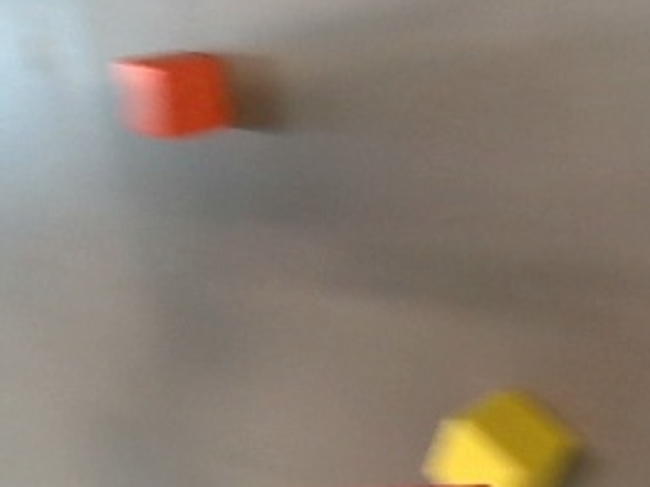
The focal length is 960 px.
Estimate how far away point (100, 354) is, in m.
0.927
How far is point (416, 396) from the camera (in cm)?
61.6
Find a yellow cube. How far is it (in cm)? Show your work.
Pixel: (510, 446)
Opposite edges: (442, 420), (563, 477)
Span in the image = √((563 - 442)² + (477 - 420)²) = 134 px
Real span ≈ 7.9 cm
Distance from the camera = focal length · real span / span in the image = 960 · 7.9 / 134 = 56.6 cm
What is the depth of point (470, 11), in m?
0.485
